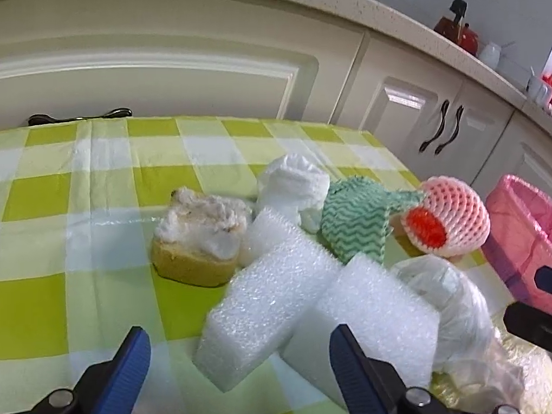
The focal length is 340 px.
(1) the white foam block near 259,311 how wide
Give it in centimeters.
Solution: Approx. 3.8 cm
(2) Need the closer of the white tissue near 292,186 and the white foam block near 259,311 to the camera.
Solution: The white foam block
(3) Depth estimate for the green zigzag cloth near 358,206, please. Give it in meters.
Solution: Approx. 0.240 m
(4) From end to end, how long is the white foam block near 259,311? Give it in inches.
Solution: Approx. 3.7 in
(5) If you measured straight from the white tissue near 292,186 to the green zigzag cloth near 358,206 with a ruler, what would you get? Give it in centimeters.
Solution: Approx. 5.4 cm
